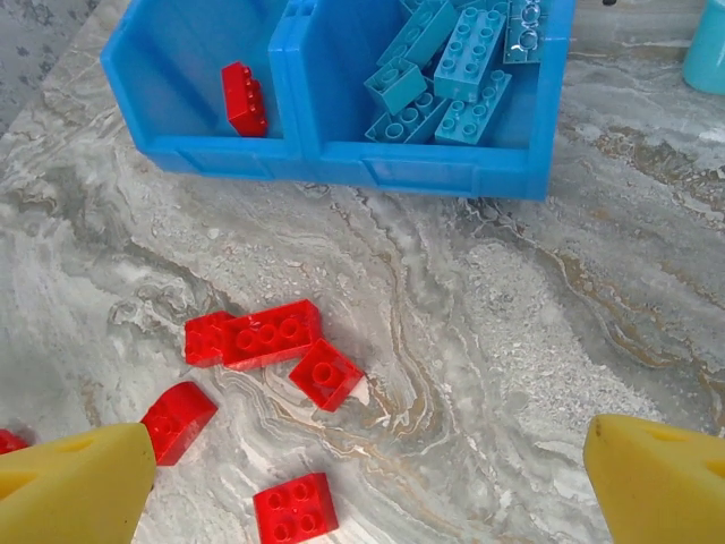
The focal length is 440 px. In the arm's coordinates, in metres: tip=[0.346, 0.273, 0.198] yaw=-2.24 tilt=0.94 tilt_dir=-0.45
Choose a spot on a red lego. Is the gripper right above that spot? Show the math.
Red lego: at (296, 510)
Where the gripper would land: (461, 471)
Offset right in the image ≈ -0.091 m
Offset up in the image ≈ -0.019 m
Image right, in the arm's axes = (cos(yaw), sin(yaw)) = (cos(-2.24), sin(-2.24)) = (-0.620, -0.784)
Image up, in the arm's axes = (-sin(yaw), cos(yaw)) = (0.784, -0.620)
Move = offset right × image right + offset up × image up = -0.091 × (-0.620, -0.784) + (-0.019) × (0.784, -0.620) = (0.042, 0.083) m
New position = tip + move = (0.346, 0.273) + (0.042, 0.083) = (0.388, 0.356) m
Length of the move = √(0.042² + 0.083²) = 0.093 m
Lined up (within 0.02 m)? 0.093 ≥ 0.02, so no
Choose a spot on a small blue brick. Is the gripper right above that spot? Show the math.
Small blue brick: at (477, 39)
Where the gripper would land: (461, 471)
Offset right in the image ≈ 0.049 m
Offset up in the image ≈ 0.267 m
Image right, in the arm's axes = (cos(yaw), sin(yaw)) = (cos(-2.24), sin(-2.24)) = (-0.620, -0.784)
Image up, in the arm's axes = (-sin(yaw), cos(yaw)) = (0.784, -0.620)
Move = offset right × image right + offset up × image up = 0.049 × (-0.620, -0.784) + 0.267 × (0.784, -0.620) = (0.179, -0.204) m
New position = tip + move = (0.346, 0.273) + (0.179, -0.204) = (0.525, 0.069) m
Length of the move = √(0.179² + (-0.204)²) = 0.271 m
Lined up (within 0.02 m)? 0.271 ≥ 0.02, so no
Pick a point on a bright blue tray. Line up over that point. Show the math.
Bright blue tray: at (310, 51)
Where the gripper would land: (461, 471)
Offset right in the image ≈ -0.049 m
Offset up in the image ≈ 0.223 m
Image right, in the arm's axes = (cos(yaw), sin(yaw)) = (cos(-2.24), sin(-2.24)) = (-0.620, -0.784)
Image up, in the arm's axes = (-sin(yaw), cos(yaw)) = (0.784, -0.620)
Move = offset right × image right + offset up × image up = -0.049 × (-0.620, -0.784) + 0.223 × (0.784, -0.620) = (0.205, -0.100) m
New position = tip + move = (0.346, 0.273) + (0.205, -0.100) = (0.551, 0.173) m
Length of the move = √(0.205² + (-0.100)²) = 0.228 m
Lined up before moving (within 0.02 m)? 0.228 ≥ 0.02, so no
